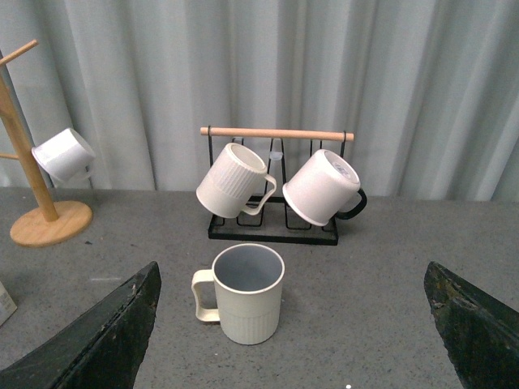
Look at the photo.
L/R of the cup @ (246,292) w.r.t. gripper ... Left
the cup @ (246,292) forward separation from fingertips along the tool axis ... 7 inches
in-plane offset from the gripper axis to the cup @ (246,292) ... Left by 1 inch / down by 7 inches
